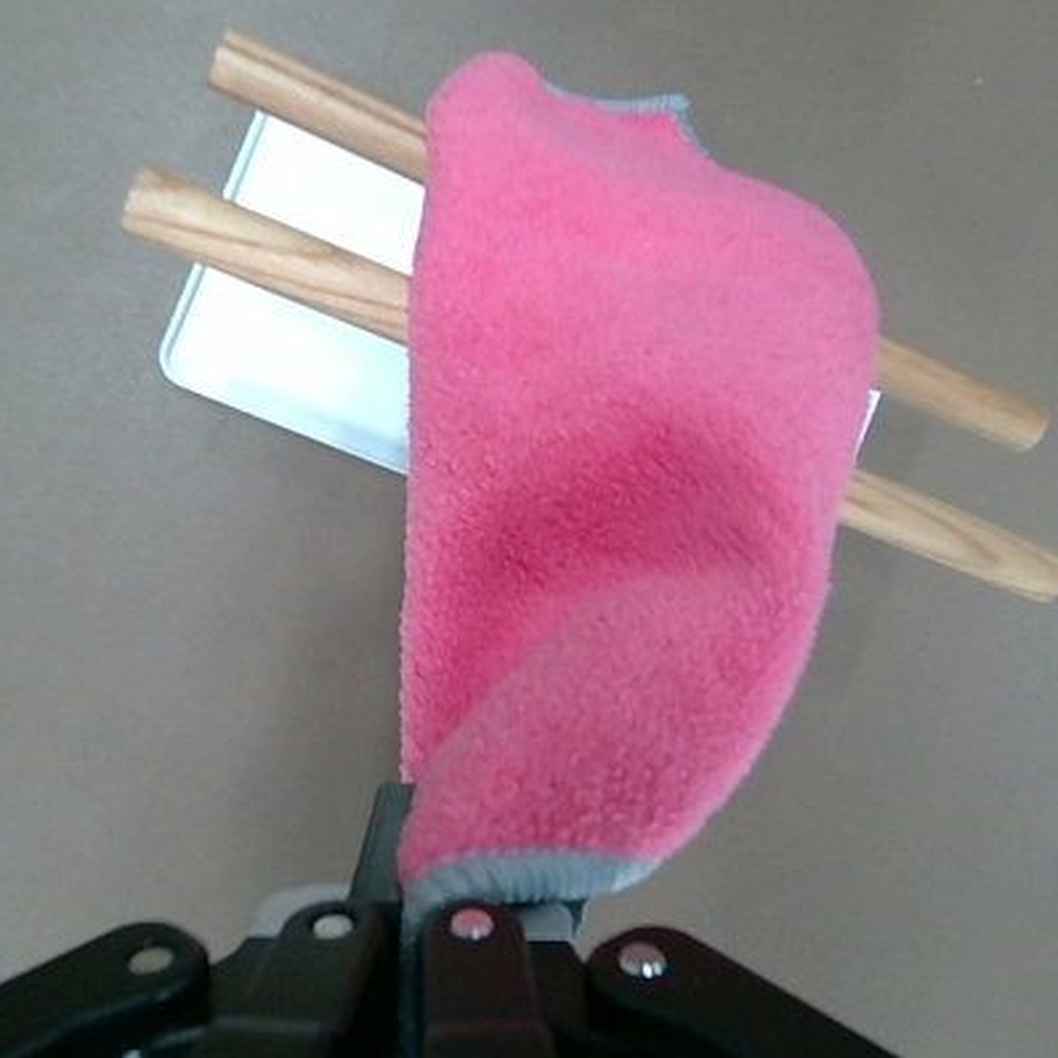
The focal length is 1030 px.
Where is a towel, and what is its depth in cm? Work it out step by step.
Position in the image: (647, 325)
Endpoints: (411, 487), (841, 498)
Span in the image = √((841 - 411)² + (498 - 487)²) = 430 px
True span ≈ 6.9 cm
Depth = focal length · true span / span in the image = 1030 · 6.9 / 430 = 16.5 cm
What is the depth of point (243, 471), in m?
0.34
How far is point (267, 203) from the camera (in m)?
0.34
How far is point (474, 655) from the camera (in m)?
0.16
